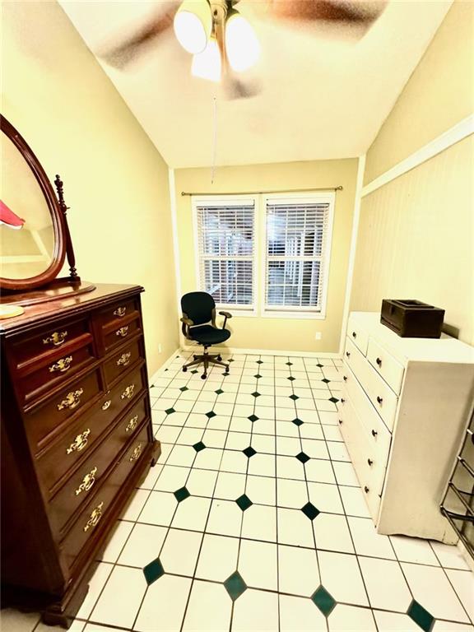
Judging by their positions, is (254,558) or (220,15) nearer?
(254,558)

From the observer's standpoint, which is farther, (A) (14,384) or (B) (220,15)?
(B) (220,15)

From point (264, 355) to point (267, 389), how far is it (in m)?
0.90

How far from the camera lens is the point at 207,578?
1.15 meters

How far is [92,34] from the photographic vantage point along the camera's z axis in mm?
1664

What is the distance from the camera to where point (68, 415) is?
38.8 inches

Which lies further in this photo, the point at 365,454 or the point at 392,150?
the point at 392,150

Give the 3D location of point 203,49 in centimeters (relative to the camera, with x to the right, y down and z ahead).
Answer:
(-17, -138, 127)

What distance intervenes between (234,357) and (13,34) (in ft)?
10.6

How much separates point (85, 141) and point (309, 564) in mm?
2927

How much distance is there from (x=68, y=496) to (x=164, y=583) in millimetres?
622

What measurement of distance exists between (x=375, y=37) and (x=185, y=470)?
317cm

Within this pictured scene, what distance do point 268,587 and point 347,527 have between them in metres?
0.53

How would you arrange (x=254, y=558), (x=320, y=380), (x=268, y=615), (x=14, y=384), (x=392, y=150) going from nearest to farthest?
(x=14, y=384) → (x=268, y=615) → (x=254, y=558) → (x=392, y=150) → (x=320, y=380)

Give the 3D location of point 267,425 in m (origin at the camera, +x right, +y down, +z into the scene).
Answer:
(0.27, 0.95, 2.13)

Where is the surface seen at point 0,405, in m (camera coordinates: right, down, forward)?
(-0.71, 0.27, 0.73)

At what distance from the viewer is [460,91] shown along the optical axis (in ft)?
4.40

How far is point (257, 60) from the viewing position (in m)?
1.79

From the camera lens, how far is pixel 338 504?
4.87 feet

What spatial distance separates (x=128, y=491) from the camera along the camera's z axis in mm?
1397

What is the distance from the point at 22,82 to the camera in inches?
52.4

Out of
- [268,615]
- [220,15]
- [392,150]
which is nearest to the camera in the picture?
[268,615]

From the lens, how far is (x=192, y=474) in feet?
5.50
